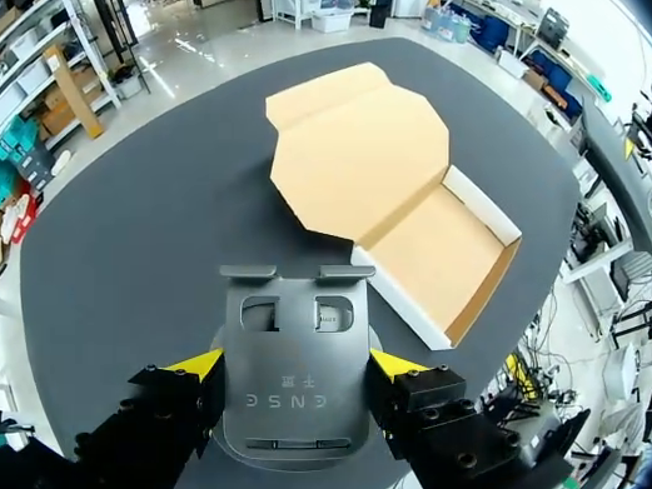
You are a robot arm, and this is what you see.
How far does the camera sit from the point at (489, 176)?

Around 15 in

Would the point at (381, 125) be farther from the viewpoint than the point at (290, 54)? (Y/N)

N

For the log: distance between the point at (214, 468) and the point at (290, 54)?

Around 103 in

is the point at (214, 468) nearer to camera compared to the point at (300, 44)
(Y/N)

Y

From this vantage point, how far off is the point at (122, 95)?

Around 62 in

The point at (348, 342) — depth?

Around 4 in

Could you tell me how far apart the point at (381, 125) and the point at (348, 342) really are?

Around 11 in

